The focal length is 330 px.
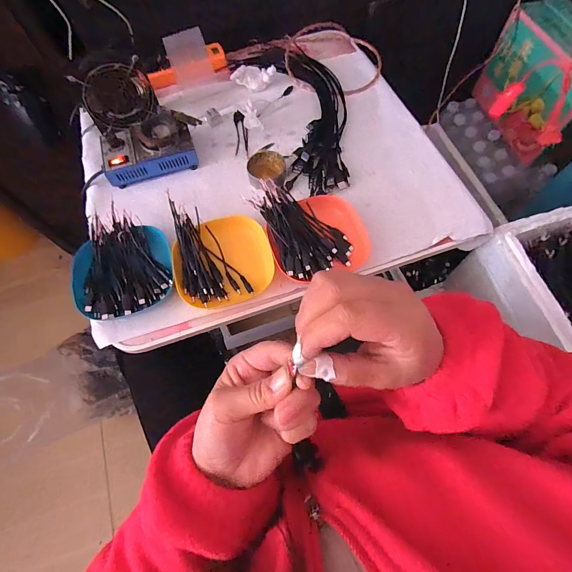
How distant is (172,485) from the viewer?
234 mm

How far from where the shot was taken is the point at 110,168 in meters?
0.539

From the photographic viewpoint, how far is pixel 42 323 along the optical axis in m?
1.304

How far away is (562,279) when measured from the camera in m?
0.522

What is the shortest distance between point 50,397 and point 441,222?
2.679 ft

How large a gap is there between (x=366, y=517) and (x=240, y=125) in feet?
2.029

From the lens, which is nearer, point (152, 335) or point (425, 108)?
point (152, 335)

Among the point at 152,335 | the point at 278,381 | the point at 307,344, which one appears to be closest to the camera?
the point at 307,344

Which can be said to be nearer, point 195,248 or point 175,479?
point 175,479

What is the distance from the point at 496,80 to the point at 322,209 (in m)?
0.805

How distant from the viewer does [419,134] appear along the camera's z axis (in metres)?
0.593

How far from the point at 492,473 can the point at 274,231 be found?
36.2 cm

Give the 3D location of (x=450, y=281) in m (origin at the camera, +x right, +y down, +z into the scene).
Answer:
(0.338, -0.009, 0.680)

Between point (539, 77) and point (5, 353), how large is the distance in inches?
72.29

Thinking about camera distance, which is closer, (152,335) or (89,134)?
(152,335)

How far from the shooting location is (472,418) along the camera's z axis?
9.39 inches

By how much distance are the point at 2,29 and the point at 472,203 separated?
844 mm

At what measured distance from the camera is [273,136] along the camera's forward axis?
611 mm

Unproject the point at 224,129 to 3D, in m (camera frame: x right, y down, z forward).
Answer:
(-0.114, -0.290, 0.617)

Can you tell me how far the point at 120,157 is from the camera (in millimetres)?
548

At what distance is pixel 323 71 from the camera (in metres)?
0.658

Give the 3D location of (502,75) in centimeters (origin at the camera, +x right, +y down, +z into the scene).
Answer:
(58.4, -56.9, 89.7)

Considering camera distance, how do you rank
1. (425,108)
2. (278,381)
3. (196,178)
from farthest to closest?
1. (425,108)
2. (196,178)
3. (278,381)
